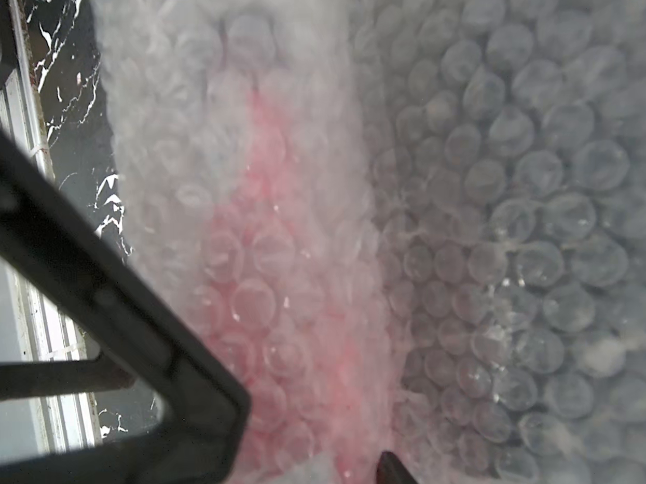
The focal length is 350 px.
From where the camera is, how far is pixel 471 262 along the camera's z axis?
10.6cm

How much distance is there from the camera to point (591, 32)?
9.4cm

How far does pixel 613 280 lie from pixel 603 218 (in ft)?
0.046

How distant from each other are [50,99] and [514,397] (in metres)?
0.295

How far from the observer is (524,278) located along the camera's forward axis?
0.100 metres

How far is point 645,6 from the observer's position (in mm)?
90

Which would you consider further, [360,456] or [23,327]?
[23,327]

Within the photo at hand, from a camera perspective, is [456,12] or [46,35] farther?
[46,35]

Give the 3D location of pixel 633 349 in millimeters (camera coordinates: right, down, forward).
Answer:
(73, 24, 91)

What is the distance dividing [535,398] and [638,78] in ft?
0.246

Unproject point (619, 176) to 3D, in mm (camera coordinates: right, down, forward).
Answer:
(68, -14, 92)

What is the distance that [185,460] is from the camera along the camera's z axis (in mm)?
57

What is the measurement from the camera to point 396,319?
116 mm

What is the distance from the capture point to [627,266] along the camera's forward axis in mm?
91

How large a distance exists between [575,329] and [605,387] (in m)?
0.014

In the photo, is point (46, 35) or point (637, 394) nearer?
point (637, 394)

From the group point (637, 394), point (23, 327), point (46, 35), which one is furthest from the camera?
point (23, 327)

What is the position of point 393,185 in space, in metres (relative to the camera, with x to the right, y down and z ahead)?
(0.021, -0.016, 0.116)

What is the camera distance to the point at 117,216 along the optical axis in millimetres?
188

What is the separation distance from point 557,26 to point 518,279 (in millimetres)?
59

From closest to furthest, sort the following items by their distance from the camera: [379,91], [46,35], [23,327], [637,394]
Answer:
[637,394] < [379,91] < [46,35] < [23,327]

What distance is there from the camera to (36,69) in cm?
22.8

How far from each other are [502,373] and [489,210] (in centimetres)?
4.3
